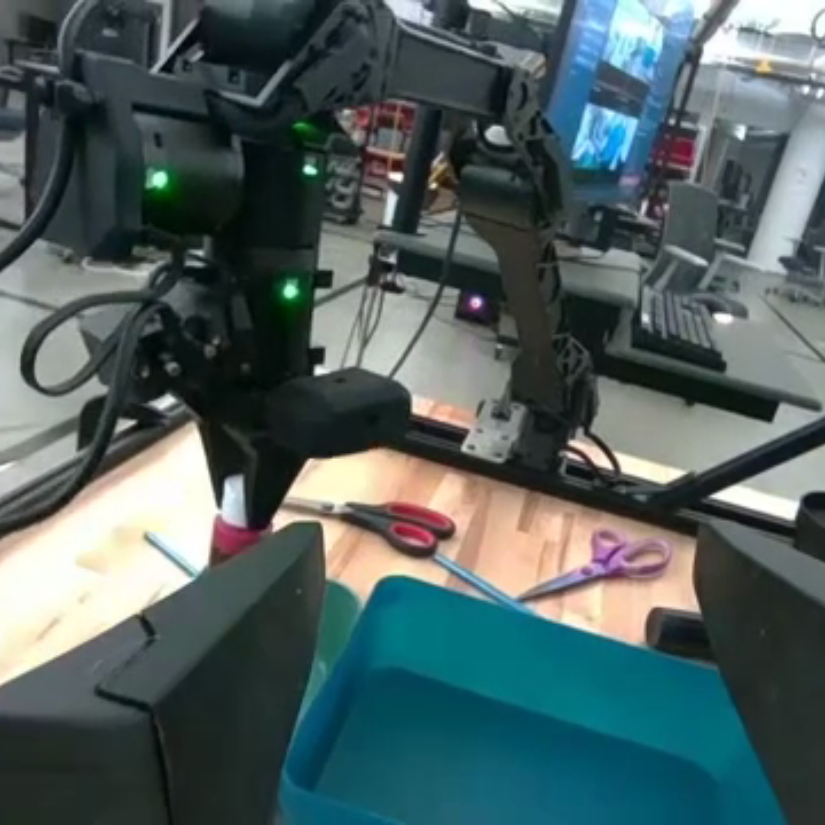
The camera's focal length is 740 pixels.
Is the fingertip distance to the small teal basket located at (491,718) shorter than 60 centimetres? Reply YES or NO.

YES

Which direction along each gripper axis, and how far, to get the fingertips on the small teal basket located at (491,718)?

1.7 centimetres right / 29.3 centimetres down / 29.2 centimetres forward

